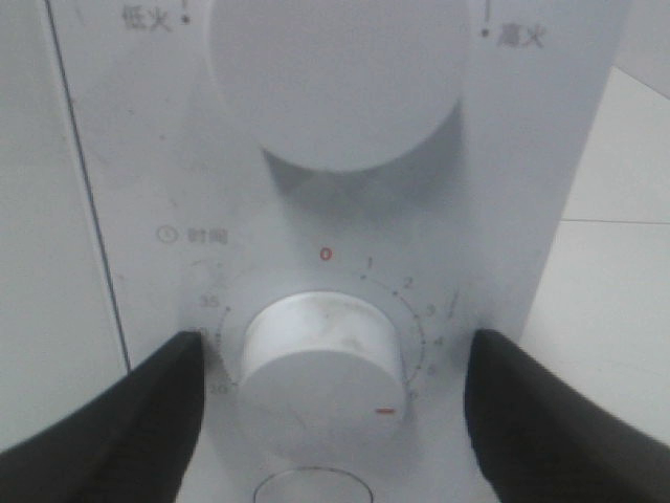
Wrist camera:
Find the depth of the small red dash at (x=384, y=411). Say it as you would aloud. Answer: eleven centimetres
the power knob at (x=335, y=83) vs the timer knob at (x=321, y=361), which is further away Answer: the timer knob
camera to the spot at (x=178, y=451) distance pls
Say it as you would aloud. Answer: ten centimetres
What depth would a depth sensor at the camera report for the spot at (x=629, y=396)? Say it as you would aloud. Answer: twenty-six centimetres
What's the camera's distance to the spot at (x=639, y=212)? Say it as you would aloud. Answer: forty-three centimetres
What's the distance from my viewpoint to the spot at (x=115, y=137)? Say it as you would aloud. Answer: ten centimetres
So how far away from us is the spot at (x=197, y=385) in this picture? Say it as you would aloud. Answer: eleven centimetres
